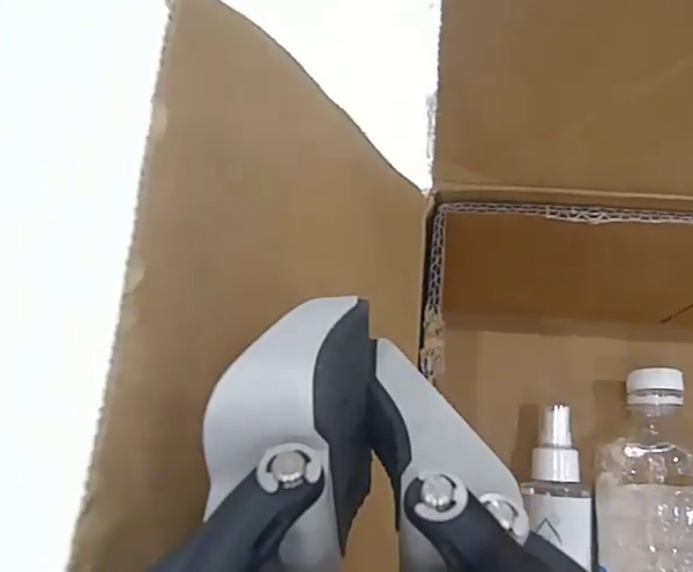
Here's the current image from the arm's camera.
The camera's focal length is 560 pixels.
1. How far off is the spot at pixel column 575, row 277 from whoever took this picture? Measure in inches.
Around 11.2in.
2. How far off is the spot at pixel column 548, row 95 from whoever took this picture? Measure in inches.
Around 7.3in.
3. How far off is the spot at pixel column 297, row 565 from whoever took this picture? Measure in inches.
Around 3.3in.
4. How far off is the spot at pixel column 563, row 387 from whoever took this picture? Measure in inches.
Around 13.4in.
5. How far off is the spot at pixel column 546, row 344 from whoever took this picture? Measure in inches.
Around 13.7in.
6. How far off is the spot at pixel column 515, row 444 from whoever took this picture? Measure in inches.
Around 13.1in.
